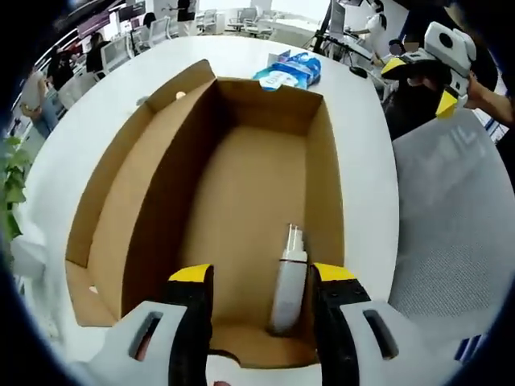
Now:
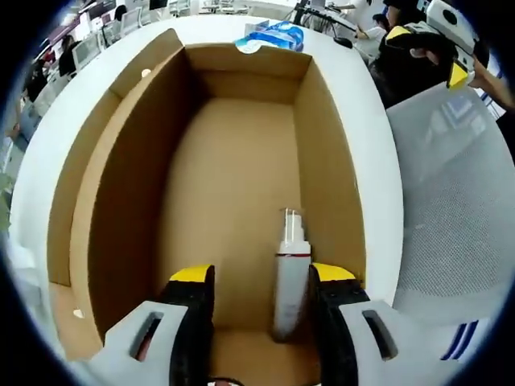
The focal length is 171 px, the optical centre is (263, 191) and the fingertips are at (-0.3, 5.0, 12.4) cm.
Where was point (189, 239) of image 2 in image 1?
[208, 243]
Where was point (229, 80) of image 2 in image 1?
[253, 110]
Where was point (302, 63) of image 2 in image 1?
[315, 101]
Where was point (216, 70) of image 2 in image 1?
[242, 101]
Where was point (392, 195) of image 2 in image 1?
[389, 220]
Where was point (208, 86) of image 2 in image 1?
[234, 113]
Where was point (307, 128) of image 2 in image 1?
[315, 159]
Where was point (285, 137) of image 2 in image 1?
[296, 165]
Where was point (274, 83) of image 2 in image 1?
[291, 116]
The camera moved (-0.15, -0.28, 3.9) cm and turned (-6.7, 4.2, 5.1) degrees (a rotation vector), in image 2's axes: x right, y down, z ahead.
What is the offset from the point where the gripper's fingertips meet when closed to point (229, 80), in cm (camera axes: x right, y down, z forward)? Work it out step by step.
Match in image 1: (253, 110)
Lens distortion: too large to triangulate
Depth: about 18.2 cm
Right of the camera: about -4.4 cm
Down from the camera: about -14.3 cm
From the fingertips = (right, down, depth) - fingertips = (-4.4, -14.3, 18.2) - (-0.3, 5.0, 12.4) = (-4.1, -19.3, 5.8) cm
If I closed now, would that point be between the fingertips? no
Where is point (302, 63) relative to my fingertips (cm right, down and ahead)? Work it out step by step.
Match in image 1: (315, 101)
Lens distortion: too large to triangulate
Depth: about 15.4 cm
Right of the camera: about 4.6 cm
Down from the camera: about -15.1 cm
From the fingertips = (right, down, depth) - fingertips = (4.6, -15.1, 15.4) - (-0.3, 5.0, 12.4) = (4.9, -20.1, 3.0) cm
If I closed now, would that point be between the fingertips? no
